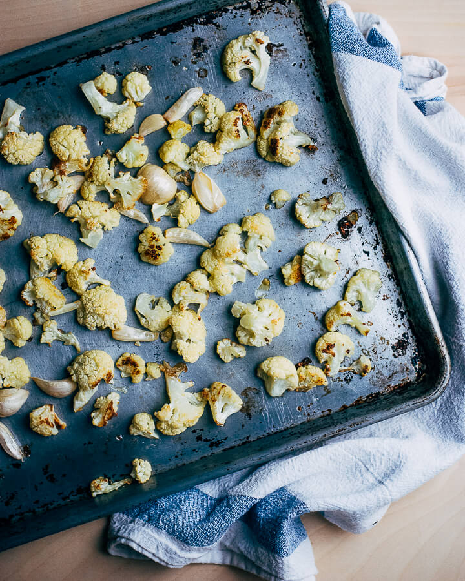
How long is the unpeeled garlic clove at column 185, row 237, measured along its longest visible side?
3.5 centimeters

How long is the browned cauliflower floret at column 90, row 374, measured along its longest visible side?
4.7 centimeters

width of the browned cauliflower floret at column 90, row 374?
3.2 centimeters

